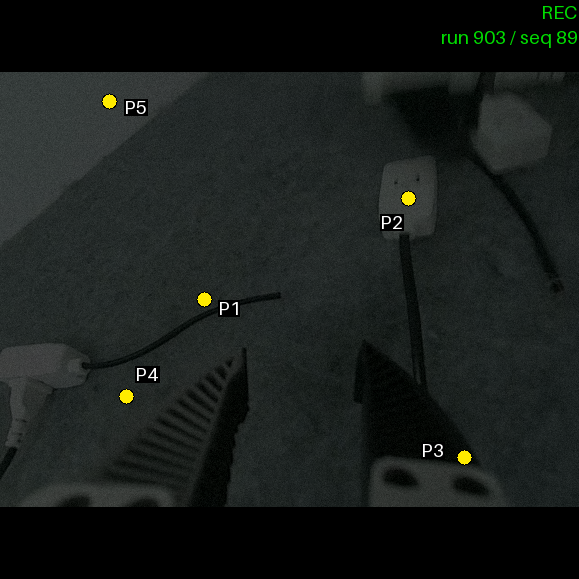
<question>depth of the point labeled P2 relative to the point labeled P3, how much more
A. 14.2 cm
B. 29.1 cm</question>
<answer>A</answer>
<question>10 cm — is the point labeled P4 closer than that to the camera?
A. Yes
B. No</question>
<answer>B</answer>
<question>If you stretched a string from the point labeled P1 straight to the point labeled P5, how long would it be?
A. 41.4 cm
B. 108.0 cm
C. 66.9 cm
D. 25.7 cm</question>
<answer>D</answer>
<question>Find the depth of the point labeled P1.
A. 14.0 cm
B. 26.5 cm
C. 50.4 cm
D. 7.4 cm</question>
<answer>B</answer>
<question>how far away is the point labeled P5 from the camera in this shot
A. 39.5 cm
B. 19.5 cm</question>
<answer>A</answer>
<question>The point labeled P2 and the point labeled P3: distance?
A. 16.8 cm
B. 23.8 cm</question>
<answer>A</answer>
